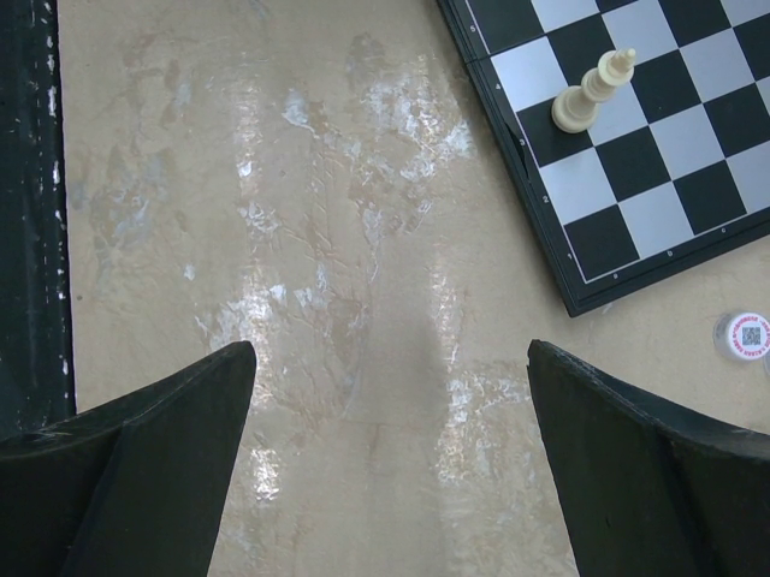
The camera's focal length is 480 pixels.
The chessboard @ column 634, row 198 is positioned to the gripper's right.
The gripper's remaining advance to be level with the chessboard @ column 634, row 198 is 0.14 m.
